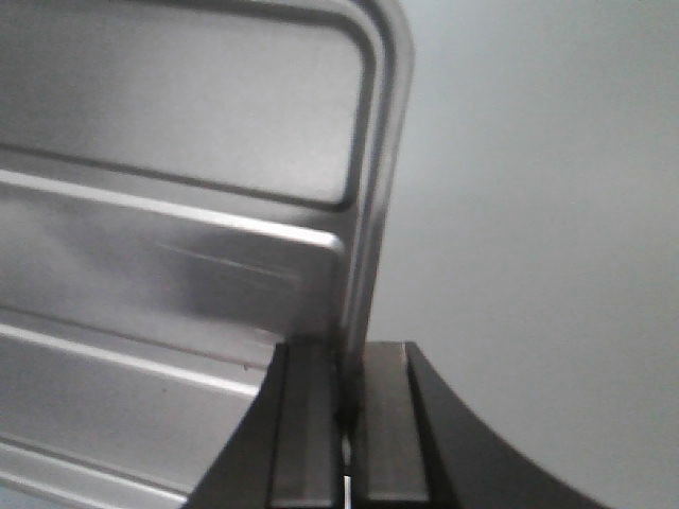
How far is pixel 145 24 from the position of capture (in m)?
0.110

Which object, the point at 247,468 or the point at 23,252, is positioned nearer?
the point at 247,468

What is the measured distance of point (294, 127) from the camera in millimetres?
108

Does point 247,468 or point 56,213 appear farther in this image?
point 56,213

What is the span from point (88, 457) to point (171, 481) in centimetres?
2.4

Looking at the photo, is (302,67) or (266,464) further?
(302,67)

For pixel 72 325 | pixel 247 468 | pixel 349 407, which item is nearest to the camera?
pixel 247 468

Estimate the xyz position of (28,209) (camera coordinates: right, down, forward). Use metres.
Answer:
(-0.070, -0.006, 0.120)

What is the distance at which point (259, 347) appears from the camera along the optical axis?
0.399 ft

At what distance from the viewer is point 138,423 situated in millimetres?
135

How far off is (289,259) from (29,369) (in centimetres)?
7.9

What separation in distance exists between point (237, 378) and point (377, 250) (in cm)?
4.7

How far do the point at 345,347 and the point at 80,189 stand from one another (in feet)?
0.221

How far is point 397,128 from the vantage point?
103 mm

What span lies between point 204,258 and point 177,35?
0.153ft

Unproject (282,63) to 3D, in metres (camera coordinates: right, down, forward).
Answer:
(-0.011, -0.035, 0.107)

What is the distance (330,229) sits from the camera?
0.357ft

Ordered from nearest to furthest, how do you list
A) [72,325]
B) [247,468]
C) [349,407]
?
1. [247,468]
2. [349,407]
3. [72,325]

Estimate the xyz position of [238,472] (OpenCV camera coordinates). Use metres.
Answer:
(-0.013, 0.032, 0.071)

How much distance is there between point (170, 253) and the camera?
4.55 inches

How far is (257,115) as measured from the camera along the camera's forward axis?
0.110 meters

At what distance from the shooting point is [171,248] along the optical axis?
0.378ft

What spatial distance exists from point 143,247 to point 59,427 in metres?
0.062
